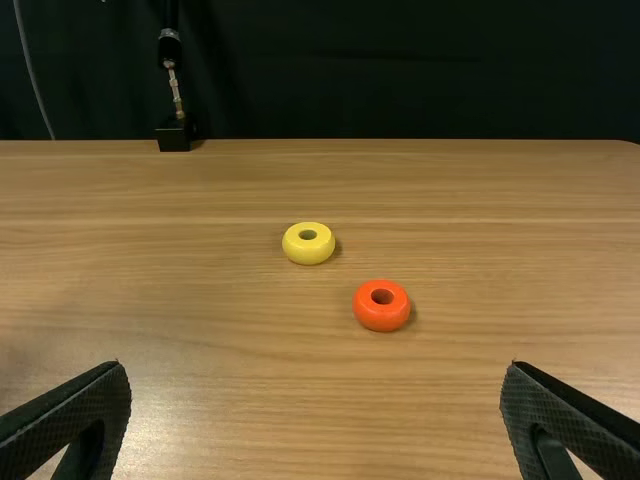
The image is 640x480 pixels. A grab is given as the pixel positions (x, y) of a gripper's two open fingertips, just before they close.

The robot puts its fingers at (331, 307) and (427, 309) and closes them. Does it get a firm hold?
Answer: Yes

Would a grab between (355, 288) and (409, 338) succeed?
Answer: Yes

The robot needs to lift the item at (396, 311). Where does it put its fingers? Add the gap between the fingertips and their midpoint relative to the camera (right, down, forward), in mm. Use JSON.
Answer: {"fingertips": [[339, 306], [422, 319]], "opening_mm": 63, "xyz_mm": [52, 55, 300]}

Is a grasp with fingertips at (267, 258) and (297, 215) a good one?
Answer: No

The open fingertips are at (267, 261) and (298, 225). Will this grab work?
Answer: No

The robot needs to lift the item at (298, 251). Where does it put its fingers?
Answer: [[271, 250], [344, 248]]

